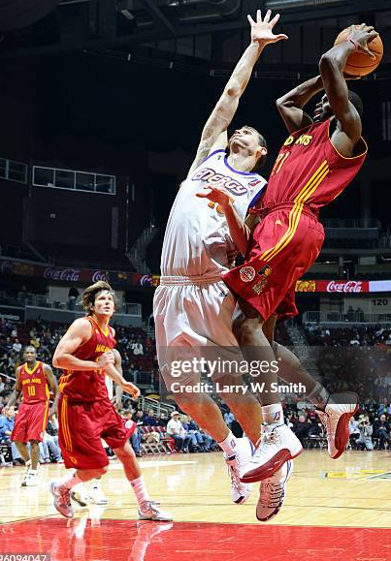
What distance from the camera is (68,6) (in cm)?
2710

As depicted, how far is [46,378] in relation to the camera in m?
10.8

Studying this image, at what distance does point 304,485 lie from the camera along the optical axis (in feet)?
33.2

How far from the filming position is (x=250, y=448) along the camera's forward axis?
4.79 m

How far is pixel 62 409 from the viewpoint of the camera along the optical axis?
676cm

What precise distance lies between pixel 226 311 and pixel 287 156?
3.24ft

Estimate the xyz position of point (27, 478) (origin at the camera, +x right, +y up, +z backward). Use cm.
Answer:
(-221, -261, -999)

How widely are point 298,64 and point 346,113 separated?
31.4 metres

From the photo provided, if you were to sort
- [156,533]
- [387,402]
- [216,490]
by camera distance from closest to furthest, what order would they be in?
[156,533] < [216,490] < [387,402]

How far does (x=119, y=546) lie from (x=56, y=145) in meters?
28.8

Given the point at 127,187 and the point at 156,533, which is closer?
the point at 156,533

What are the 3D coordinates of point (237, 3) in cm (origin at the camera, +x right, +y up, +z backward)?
(136, 906, -2463)

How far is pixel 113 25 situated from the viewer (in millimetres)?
26934

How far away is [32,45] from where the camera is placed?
28.6 metres

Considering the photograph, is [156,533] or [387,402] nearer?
[156,533]

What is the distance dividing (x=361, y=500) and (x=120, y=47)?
27.0 metres

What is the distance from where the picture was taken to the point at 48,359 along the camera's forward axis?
81.0 feet

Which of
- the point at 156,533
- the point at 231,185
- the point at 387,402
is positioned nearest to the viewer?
the point at 231,185

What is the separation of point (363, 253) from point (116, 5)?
1619 centimetres

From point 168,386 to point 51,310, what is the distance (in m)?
26.2

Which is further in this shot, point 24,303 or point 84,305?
point 24,303

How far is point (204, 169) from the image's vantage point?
4.73 m

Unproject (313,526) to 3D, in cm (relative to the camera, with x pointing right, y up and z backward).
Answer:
(99, -206, -632)
